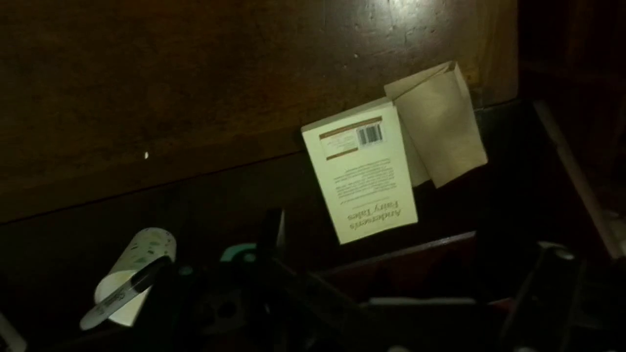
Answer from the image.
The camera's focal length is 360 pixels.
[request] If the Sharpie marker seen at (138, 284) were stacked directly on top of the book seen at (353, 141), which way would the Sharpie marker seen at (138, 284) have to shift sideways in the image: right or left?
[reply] Right.
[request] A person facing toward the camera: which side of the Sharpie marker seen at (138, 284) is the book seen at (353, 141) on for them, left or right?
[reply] Left.
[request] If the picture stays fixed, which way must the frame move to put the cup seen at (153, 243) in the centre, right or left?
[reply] Left.
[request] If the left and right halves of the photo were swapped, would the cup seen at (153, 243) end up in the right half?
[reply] Yes.
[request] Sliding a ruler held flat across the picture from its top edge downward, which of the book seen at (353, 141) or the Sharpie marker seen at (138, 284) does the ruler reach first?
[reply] The book.
